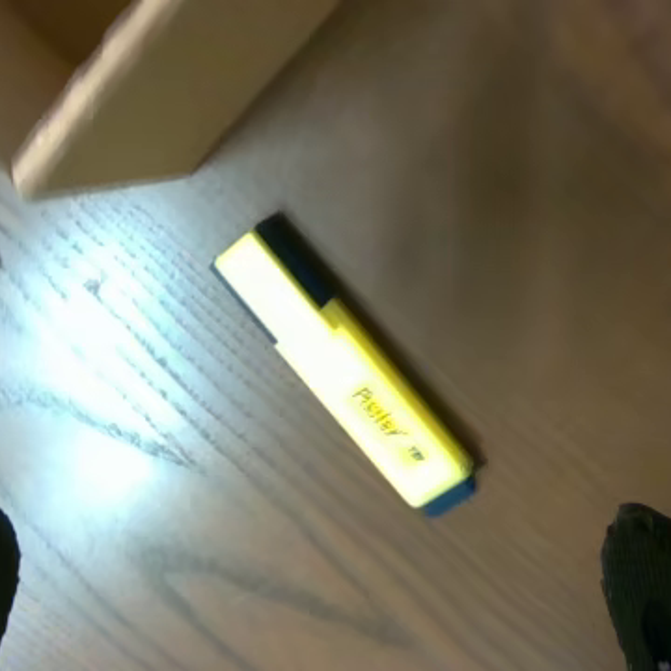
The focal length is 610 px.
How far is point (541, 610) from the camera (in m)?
0.23
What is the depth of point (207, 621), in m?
0.25
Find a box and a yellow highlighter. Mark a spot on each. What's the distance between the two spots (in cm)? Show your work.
Box: pixel (95, 90), depth ≈ 9.3 cm
Yellow highlighter: pixel (278, 280), depth ≈ 18.9 cm
Offset across the image ≈ 3.2 cm
Depth offset = 18.9 − 9.3 = 9.6 cm
Distance = √(offset across the image² + depth offset²) = √(3.2² + 9.6²) = 10.1 cm
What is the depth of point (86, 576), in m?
0.25
